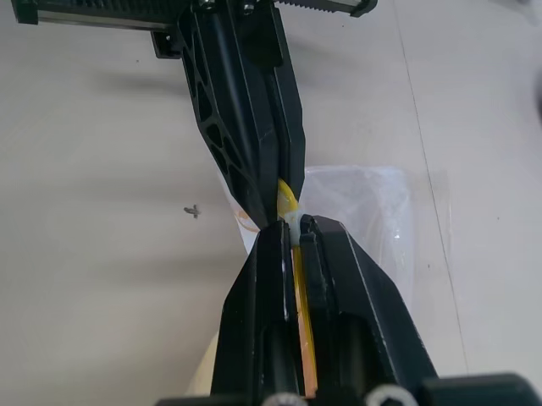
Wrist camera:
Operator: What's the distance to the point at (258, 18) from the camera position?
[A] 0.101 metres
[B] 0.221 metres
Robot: [A] 0.101 metres
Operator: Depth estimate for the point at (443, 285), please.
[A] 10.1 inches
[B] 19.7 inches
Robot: [A] 10.1 inches
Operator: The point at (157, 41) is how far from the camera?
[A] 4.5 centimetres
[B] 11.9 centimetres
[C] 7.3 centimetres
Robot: [B] 11.9 centimetres
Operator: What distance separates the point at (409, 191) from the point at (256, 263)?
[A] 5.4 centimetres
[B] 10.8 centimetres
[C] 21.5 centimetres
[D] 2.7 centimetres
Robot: [C] 21.5 centimetres
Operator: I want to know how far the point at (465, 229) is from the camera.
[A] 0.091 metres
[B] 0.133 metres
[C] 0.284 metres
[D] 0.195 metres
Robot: [C] 0.284 metres
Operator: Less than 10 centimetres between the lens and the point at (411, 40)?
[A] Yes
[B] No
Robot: [B] No
